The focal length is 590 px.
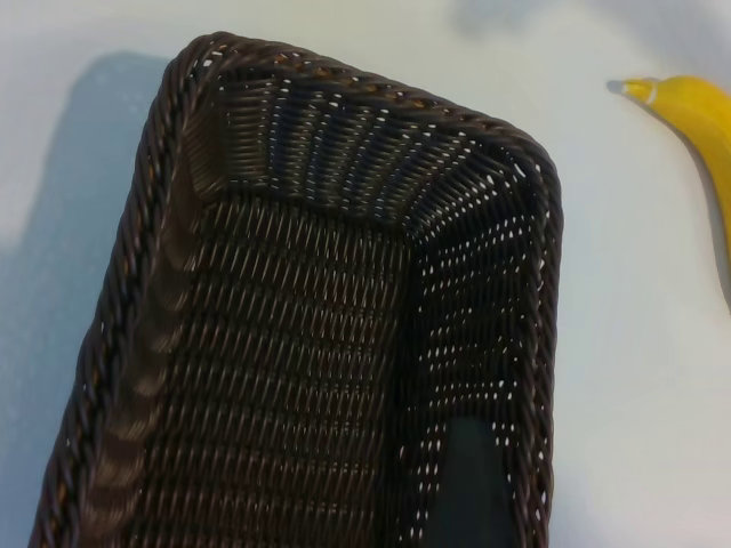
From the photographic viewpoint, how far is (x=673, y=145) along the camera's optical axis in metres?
0.485

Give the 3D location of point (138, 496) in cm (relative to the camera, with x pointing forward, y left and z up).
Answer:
(28.3, 11.1, -11.3)

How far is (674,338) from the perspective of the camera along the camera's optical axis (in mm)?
429

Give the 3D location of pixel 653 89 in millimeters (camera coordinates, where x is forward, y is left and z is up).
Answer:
(459, -217, 131)

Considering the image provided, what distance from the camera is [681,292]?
17.44 inches

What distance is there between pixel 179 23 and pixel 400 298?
0.222m

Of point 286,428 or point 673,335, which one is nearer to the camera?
point 286,428

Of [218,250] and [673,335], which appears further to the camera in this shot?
[673,335]

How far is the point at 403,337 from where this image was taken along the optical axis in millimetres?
349

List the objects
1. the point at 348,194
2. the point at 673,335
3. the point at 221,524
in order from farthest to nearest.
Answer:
1. the point at 673,335
2. the point at 348,194
3. the point at 221,524

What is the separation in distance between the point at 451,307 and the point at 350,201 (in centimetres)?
8.9

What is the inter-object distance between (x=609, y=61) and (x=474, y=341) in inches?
12.20

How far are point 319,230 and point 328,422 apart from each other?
0.111 metres

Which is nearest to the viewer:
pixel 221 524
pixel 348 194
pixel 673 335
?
pixel 221 524

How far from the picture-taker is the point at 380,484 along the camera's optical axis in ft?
1.062

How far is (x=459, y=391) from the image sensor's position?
0.301m

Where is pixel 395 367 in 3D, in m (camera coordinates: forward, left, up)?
(0.344, -0.013, -0.063)

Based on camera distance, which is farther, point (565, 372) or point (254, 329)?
point (565, 372)

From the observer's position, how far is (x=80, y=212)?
32.6cm

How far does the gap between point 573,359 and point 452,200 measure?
14.6 centimetres

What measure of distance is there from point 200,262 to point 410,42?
0.222m

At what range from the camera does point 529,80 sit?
1.482 feet

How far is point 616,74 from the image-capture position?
1.590 ft
